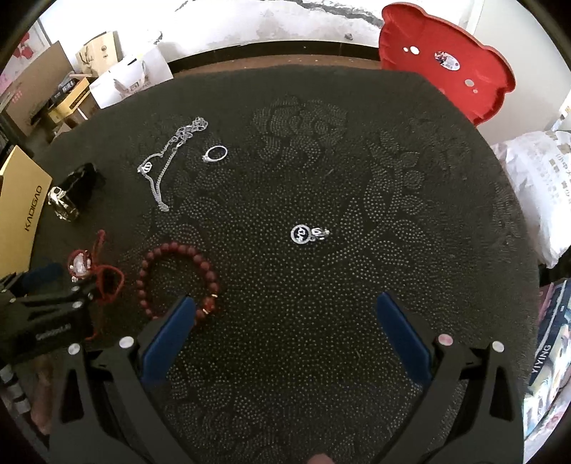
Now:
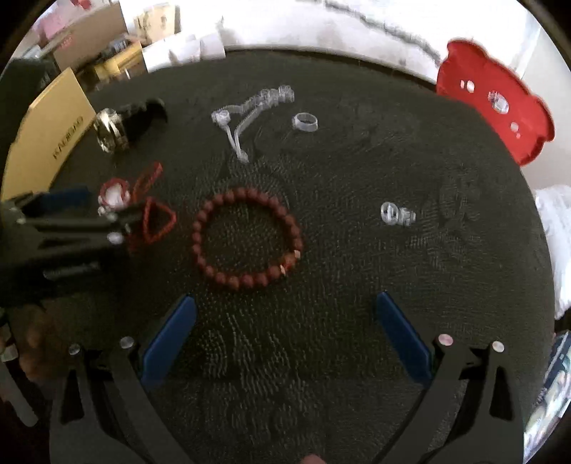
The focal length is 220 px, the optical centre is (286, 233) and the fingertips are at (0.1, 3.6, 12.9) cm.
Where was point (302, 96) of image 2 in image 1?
[217, 123]
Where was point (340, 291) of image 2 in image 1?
[259, 321]
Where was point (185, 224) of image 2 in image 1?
[133, 280]
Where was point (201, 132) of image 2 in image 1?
[132, 188]
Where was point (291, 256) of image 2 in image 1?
[210, 299]
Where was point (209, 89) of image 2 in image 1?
[136, 138]
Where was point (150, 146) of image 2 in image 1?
[97, 208]
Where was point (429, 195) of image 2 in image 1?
[350, 201]
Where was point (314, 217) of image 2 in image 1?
[228, 256]
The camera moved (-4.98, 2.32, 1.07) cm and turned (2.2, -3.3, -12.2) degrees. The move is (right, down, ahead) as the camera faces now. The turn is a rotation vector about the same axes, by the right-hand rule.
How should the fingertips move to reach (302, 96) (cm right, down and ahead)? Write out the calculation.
In image 1: (217, 123)
Lens distortion: too large to triangulate
Depth ≈ 18.6 cm
Right of the camera ≈ 1.6 cm
Down from the camera ≈ -13.5 cm
From the fingertips = (right, down, depth) − fingertips = (1.6, -13.5, 18.6) − (0.1, 3.6, 12.9) = (1.5, -17.1, 5.7) cm
Between the fingers? no
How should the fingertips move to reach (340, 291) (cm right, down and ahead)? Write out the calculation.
In image 1: (259, 321)
Lens distortion: small
Corrected for the turn = (259, 321) rotated by (-2.2, 3.3, 12.2) degrees = (252, 324)
Parallax in x = 252 − 340 = -88 px
Pixels from centre = 252 − 286 = -34 px
Depth = (focal length × move right − pixels from centre × move ahead) / parallax = (220 × (-4.98) − (-34) × 1.07) / (-88) = (-1095.6 − (-36.38)) / (-88) = -1059.22 / (-88) = 12.0 cm
Right of the camera ≈ 3.1 cm
Down from the camera ≈ 3.3 cm
From the fingertips = (right, down, depth) − fingertips = (3.1, 3.3, 12.0) − (0.1, 3.6, 12.9) = (3.0, -0.3, -0.9) cm
Between the fingers? maybe
